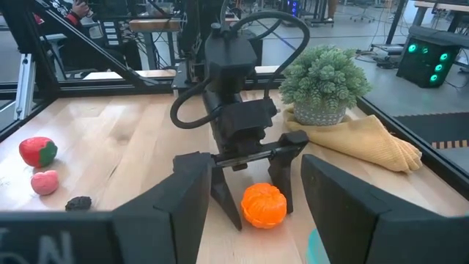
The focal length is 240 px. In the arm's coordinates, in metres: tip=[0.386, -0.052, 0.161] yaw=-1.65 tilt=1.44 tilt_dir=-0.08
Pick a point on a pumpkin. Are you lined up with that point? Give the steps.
Pumpkin: pixel (263, 205)
Going straight down, the gripper lands: below the image
Error right in the image ≈ 0.022 m
Error up in the image ≈ 0.104 m
Image right, in the arm's axes = (cos(yaw), sin(yaw)) = (cos(-1.65), sin(-1.65)) = (-0.079, -0.997)
Image up, in the arm's axes = (-sin(yaw), cos(yaw)) = (0.997, -0.079)
Move = error right * image right + error up * image up = 0.022 * (-0.079, -0.997) + 0.104 * (0.997, -0.079) = (0.102, -0.030) m
Goal = tip + move = (0.386, -0.052) + (0.102, -0.030) = (0.488, -0.082) m
Distance to move = sqrt(0.102^2 + (-0.030)^2) = 0.106 m
Lined up (within 0.02 m)? 0.106 >= 0.02, so no
